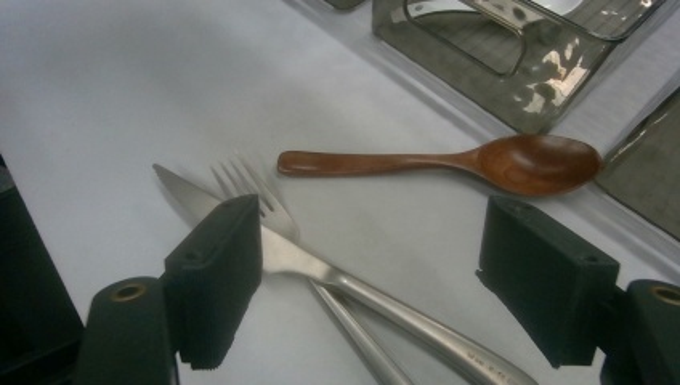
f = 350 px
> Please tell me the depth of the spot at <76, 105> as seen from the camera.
25.0 cm
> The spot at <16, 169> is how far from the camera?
22.6 cm
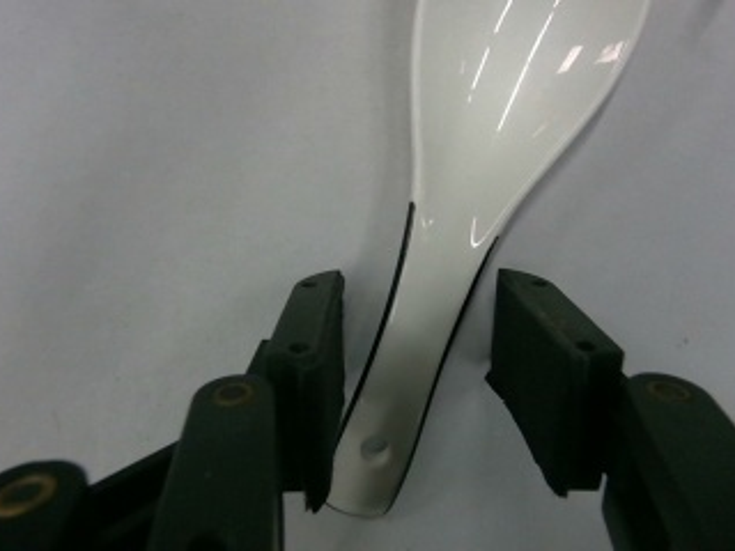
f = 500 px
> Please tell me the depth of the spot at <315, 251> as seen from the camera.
11.2 cm
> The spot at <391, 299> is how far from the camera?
10.1 cm
